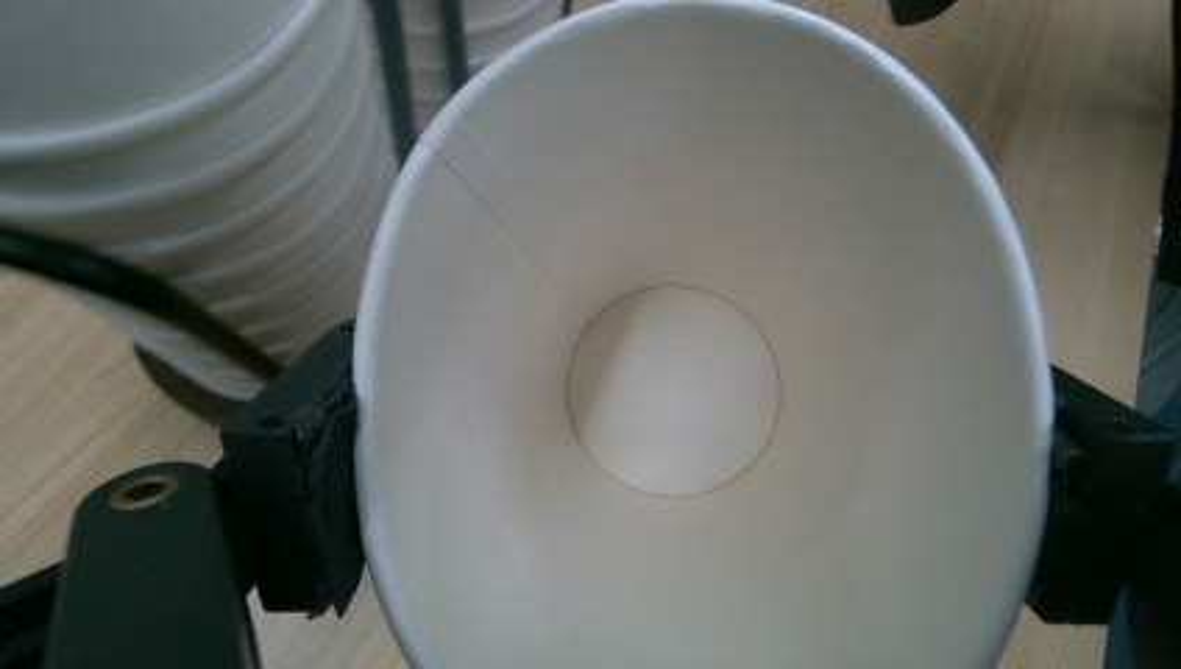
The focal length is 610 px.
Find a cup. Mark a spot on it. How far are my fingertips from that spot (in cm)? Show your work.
Where the fingertips would meet: pixel (642, 374), depth ≈ 11.4 cm
Cup: pixel (697, 366), depth ≈ 14.2 cm
Forward = object depth − fingertip depth = 14.2 − 11.4 = 2.8 cm
Right of the fingertips ≈ 1.6 cm
Down from the fingertips ≈ 0.0 cm
Distance = √(forward² + right² + down²) = √(2.8² + 1.6² + 0.0²) = 3.2 cm
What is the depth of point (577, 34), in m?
0.079
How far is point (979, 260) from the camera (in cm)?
7.3
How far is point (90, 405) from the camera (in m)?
0.200
